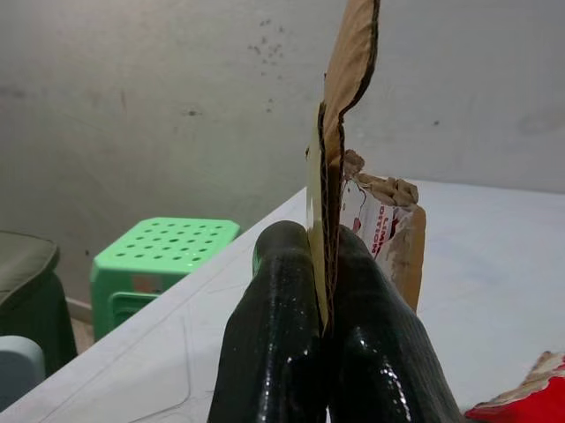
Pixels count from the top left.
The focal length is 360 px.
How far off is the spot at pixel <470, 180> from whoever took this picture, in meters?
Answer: roughly 0.867 m
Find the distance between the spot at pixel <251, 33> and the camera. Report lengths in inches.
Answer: roughly 32.8 in
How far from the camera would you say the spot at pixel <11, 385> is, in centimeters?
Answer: roughly 43.2 cm
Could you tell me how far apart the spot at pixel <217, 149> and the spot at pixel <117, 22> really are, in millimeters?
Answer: roughly 410 mm
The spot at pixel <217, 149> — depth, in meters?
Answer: roughly 0.929 m
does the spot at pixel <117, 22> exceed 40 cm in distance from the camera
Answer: yes
